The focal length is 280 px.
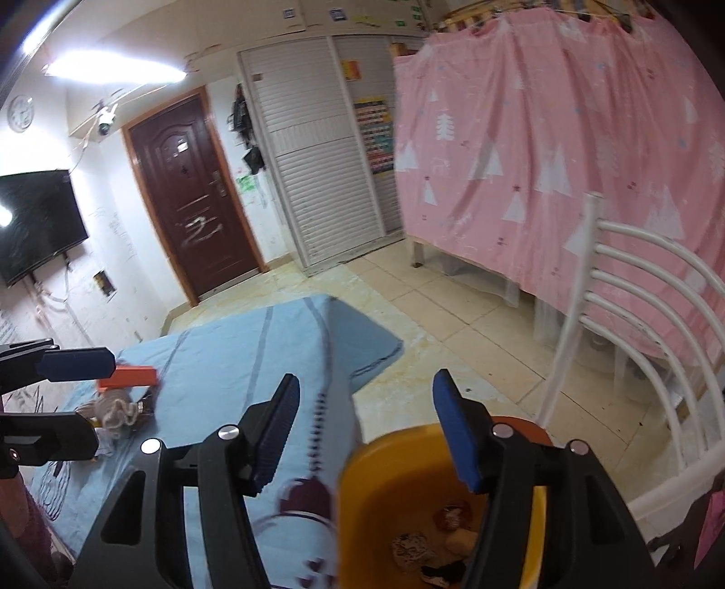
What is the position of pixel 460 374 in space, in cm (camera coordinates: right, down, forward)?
(41.0, 27.9, 111.9)

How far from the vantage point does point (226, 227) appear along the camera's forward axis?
2.37 m

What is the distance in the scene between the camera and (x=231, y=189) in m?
2.21

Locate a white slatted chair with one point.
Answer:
(635, 317)

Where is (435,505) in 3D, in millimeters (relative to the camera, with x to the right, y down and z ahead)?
(112, 308, 347)

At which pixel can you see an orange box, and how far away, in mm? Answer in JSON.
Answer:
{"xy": [129, 377], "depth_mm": 251}

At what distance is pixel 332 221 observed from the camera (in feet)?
7.12

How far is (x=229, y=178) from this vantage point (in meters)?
2.15

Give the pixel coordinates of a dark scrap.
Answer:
(439, 576)

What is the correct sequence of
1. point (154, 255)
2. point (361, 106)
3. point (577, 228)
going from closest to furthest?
point (577, 228) < point (361, 106) < point (154, 255)

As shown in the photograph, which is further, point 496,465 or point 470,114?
point 470,114

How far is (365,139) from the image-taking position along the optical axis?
2.00 metres

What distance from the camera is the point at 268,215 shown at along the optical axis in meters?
2.48

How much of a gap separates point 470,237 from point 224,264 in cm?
226.8

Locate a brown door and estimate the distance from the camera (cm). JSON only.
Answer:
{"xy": [190, 194], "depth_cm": 208.0}

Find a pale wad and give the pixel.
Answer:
(461, 541)

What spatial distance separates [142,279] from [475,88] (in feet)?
9.61

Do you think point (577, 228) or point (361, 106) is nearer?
point (577, 228)

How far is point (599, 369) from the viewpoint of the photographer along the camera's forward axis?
853 millimetres

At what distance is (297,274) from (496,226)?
1726mm

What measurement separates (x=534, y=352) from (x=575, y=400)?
0.32m

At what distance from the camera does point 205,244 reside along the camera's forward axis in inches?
92.36

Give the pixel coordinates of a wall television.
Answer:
(36, 222)
